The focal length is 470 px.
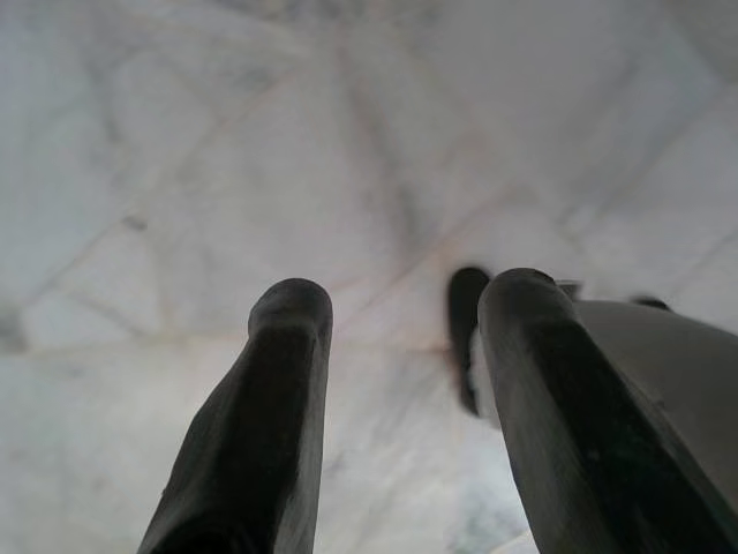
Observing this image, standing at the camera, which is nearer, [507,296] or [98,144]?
[507,296]

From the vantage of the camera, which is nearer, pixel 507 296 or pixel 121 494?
pixel 507 296

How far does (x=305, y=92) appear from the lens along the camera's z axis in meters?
0.586

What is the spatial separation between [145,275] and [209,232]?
100 mm

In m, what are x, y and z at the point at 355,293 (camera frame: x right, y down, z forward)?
(-0.022, 0.025, 0.594)

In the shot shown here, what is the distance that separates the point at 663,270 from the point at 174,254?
62.2 cm

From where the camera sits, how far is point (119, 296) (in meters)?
0.604

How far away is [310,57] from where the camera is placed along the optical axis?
584 mm

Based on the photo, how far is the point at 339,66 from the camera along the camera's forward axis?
0.584 m

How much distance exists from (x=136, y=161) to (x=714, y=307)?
757 millimetres

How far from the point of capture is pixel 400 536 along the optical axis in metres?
0.604

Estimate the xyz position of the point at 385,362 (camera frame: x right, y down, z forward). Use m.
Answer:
(0.016, 0.112, 0.595)

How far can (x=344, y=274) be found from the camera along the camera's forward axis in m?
0.594

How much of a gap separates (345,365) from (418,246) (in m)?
0.176

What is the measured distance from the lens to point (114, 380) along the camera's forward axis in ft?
1.997

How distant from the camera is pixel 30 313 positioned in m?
0.607

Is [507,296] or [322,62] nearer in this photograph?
[507,296]

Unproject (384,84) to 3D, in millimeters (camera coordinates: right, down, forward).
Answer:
(14, -236, 584)

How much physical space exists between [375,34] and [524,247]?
0.325 metres

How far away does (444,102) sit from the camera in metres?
0.584

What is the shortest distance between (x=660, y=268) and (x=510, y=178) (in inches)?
8.73
